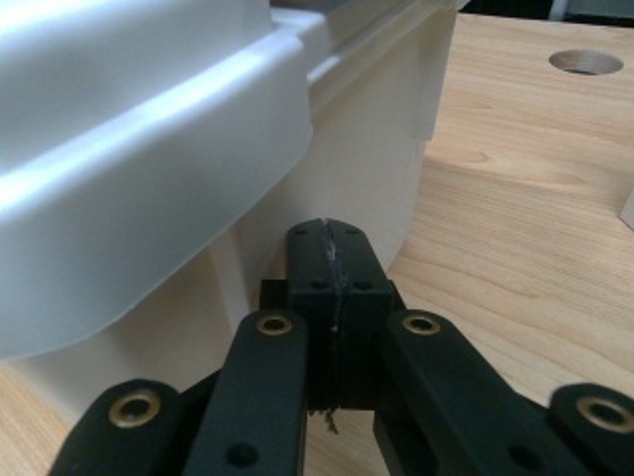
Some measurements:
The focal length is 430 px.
Q: Between point x=149, y=449 and point x=365, y=133, how much farther out is the latter? (Unit: millimeters) A rough figure will do.
A: 79 mm
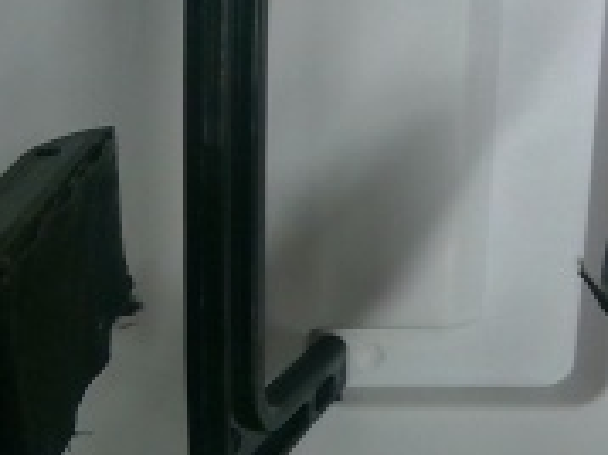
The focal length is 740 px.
Q: Between point x=253, y=395 and point x=507, y=225, how much farther out is the latter? (Unit: millimeters) A rough figure will do.
A: 40 mm
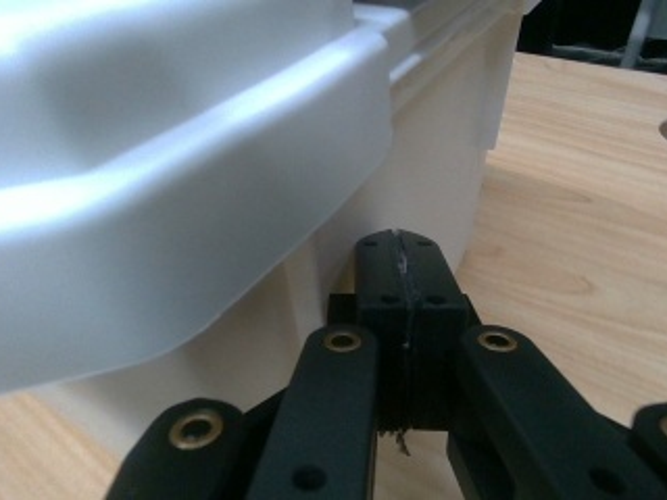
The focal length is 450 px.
Q: Between point x=317, y=369 and point x=82, y=446, how much farther out is the latter? (Unit: millimeters) A rough figure will do.
A: 97 mm
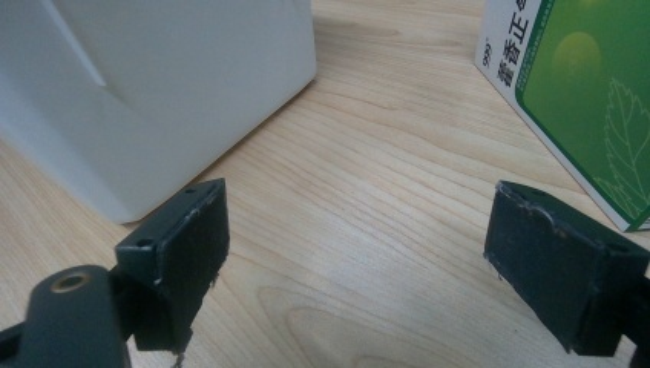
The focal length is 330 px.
Q: Between point x=91, y=287 and point x=40, y=29, how much farther out is the latter? (Unit: millimeters) A rough figure will do.
A: 39 mm
